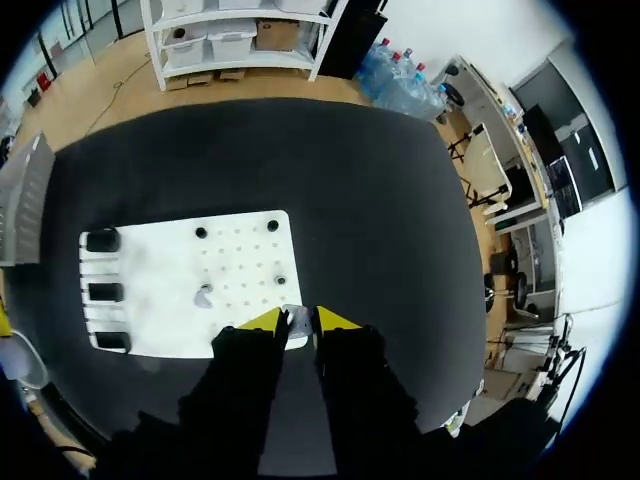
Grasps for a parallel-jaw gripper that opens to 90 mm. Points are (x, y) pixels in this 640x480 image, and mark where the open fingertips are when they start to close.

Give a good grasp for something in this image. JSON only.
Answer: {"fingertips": [[189, 300], [222, 290]]}

